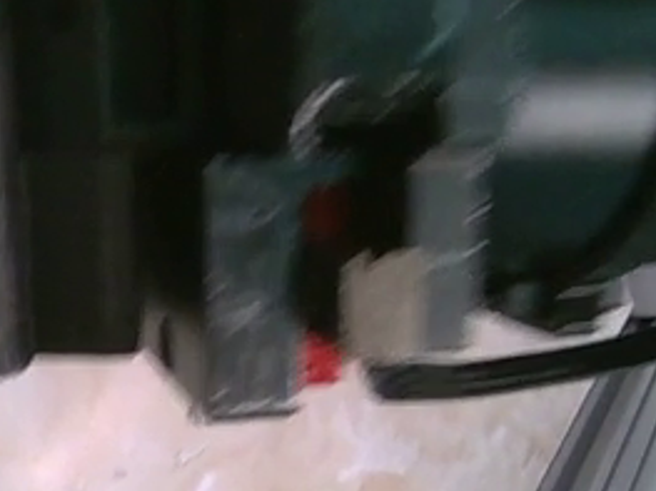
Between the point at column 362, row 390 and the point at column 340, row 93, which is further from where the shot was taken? point at column 362, row 390
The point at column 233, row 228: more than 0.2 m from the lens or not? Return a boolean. False
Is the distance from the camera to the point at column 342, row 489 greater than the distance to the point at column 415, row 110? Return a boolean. True
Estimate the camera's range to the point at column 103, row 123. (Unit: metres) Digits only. 0.080
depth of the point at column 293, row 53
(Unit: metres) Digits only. 0.073
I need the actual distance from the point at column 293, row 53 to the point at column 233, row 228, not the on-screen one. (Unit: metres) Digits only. 0.014
